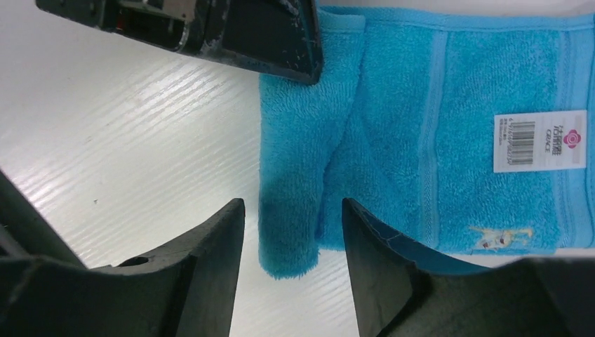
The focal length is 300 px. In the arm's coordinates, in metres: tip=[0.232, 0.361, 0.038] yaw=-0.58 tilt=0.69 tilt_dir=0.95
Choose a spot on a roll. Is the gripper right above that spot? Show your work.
Roll: at (291, 232)
Where the gripper would land: (292, 201)
Offset right in the picture: about 0.000 m
Offset up in the picture: about -0.016 m
Picture right, in the arm's axes = (cos(yaw), sin(yaw)) = (cos(-0.58), sin(-0.58)) = (0.836, -0.548)
Picture up, in the arm's axes = (-sin(yaw), cos(yaw)) = (0.548, 0.836)
Move = offset right * picture right + offset up * picture up = 0.000 * (0.836, -0.548) + (-0.016) * (0.548, 0.836) = (-0.009, -0.013) m
Goal = tip + move = (0.232, 0.361) + (-0.009, -0.013) = (0.223, 0.348) m
Length of the move = sqrt((-0.009)^2 + (-0.013)^2) = 0.016 m
Lined up (within 0.02 m)? 0.016 < 0.02, so yes
